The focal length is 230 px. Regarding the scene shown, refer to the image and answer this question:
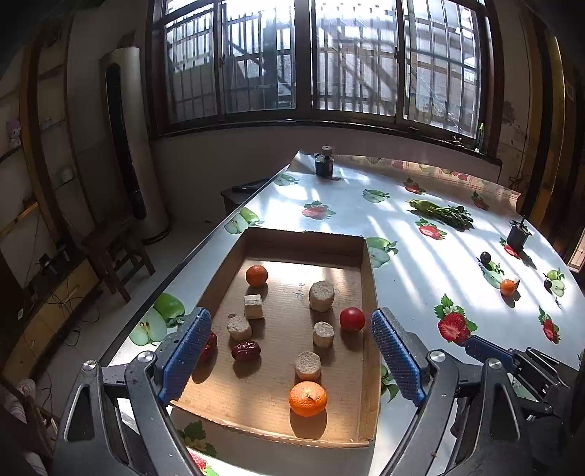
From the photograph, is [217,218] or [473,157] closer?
[473,157]

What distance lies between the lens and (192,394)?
7.23 inches

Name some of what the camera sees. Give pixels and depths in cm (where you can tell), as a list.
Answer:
- shallow cardboard tray [368,292]: 27.6 cm
- dark plum [485,257]
- red tomato [351,318]: 23.9 cm
- orange [508,286]

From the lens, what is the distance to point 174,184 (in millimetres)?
1710

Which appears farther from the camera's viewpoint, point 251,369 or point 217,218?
point 217,218

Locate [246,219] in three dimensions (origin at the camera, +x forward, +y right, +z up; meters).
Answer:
(0.441, -0.091, 0.054)

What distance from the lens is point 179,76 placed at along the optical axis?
1.290 m

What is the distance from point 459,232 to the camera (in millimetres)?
421

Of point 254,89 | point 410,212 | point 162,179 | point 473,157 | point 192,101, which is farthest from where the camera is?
point 162,179

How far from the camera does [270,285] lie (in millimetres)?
315

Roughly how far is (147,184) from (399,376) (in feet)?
6.370

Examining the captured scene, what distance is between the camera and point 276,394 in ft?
0.625

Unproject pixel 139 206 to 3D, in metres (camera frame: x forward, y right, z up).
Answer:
(1.470, -1.213, 0.318)

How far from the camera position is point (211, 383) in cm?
19.6

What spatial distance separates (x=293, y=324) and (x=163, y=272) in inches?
57.24

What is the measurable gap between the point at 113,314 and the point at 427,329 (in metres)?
1.590

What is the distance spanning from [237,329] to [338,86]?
4.815ft

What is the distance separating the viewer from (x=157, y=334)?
0.233 m
